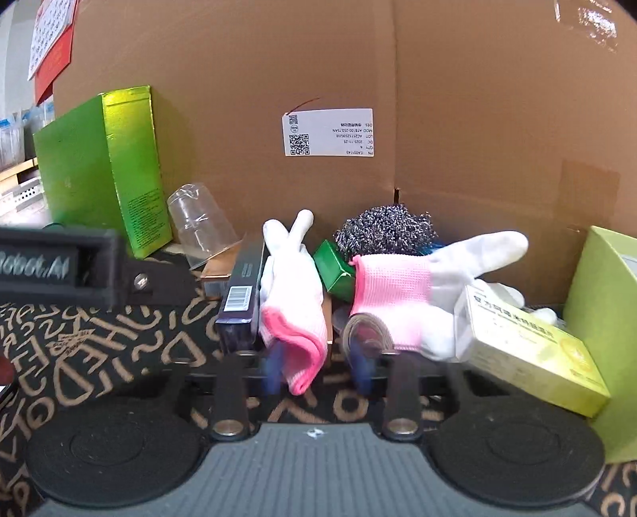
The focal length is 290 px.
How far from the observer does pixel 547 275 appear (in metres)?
0.207

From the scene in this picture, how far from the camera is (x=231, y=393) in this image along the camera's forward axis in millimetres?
70

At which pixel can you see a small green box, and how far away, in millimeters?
(333, 269), 216 millimeters

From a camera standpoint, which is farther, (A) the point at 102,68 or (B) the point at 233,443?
(A) the point at 102,68

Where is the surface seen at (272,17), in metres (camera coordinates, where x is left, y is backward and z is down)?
(0.035, -0.187, -0.219)

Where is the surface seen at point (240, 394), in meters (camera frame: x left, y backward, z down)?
(0.018, -0.069, 0.032)

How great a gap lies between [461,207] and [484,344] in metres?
0.131

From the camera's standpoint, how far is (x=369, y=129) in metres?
0.214

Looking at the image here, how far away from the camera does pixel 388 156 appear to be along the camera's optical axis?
0.219 meters

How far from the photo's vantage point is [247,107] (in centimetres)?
24.1

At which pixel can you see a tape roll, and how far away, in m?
[364,331], 0.147 m

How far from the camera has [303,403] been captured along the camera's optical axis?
0.162m

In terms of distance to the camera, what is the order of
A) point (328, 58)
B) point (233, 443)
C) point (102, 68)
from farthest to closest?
point (102, 68), point (328, 58), point (233, 443)

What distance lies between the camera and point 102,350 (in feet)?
0.628

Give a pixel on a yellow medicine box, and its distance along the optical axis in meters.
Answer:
[529,353], 0.123 meters

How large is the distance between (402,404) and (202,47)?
329 mm

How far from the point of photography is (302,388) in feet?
0.510

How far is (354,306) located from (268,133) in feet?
0.555

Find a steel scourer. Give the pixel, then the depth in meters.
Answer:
[385, 231], 0.211 meters

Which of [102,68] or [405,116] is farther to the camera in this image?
[102,68]

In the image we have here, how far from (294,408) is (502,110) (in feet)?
0.823
